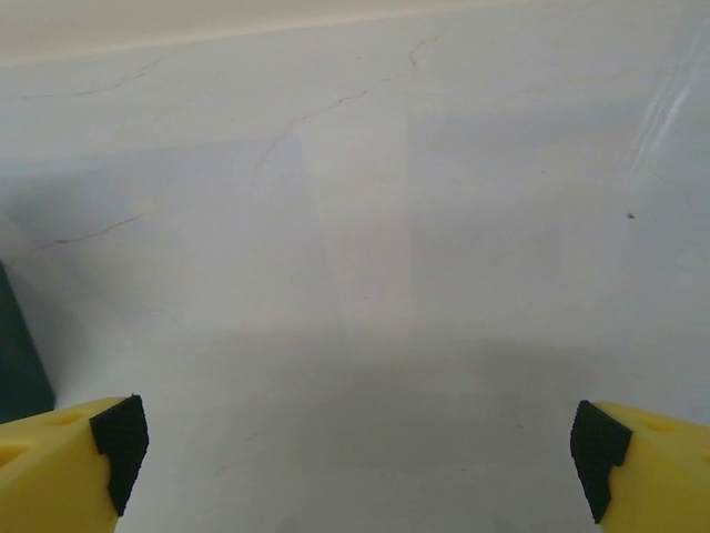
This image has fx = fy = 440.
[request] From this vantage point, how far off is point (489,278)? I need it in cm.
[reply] 19.0 cm
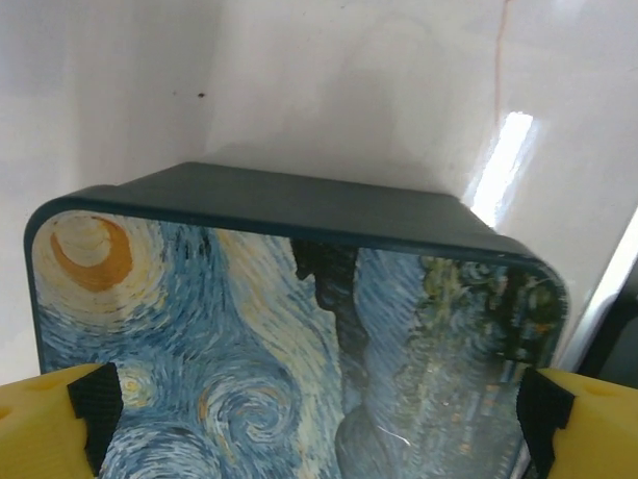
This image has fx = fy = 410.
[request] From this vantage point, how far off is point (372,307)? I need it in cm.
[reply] 9.4 cm
